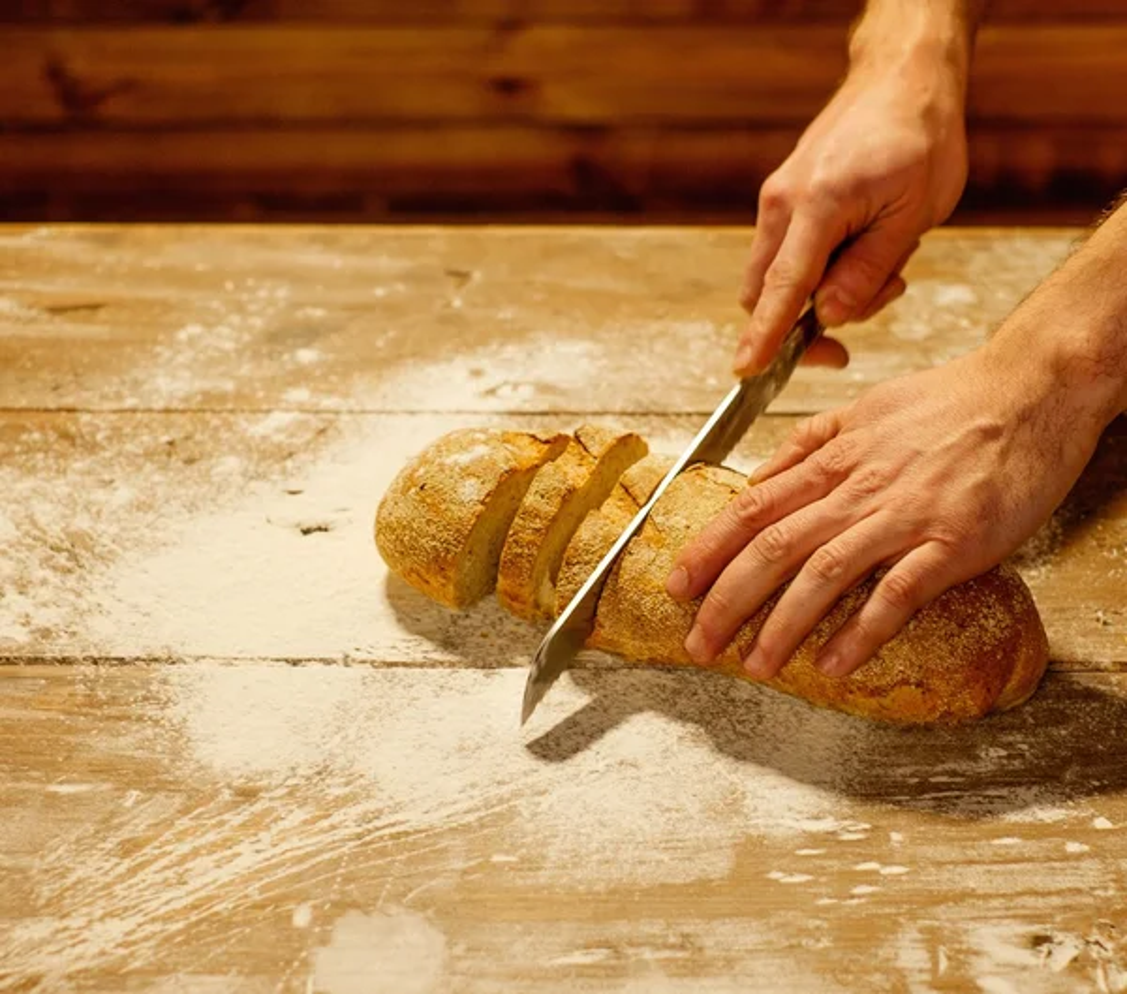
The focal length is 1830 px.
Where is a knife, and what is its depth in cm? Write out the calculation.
Location: (697, 450)
Opposite edges: (521, 720), (814, 314)
Size in pixels = sqrt((814 - 521)^2 + (720 - 314)^2) = 501 px
Actual size: about 21.0 cm
Depth = focal length * actual size / size in pixels = 1830 * 21.0 / 501 = 76.7 cm
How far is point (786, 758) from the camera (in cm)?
67.2
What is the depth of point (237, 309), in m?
0.95
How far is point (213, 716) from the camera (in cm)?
69.2
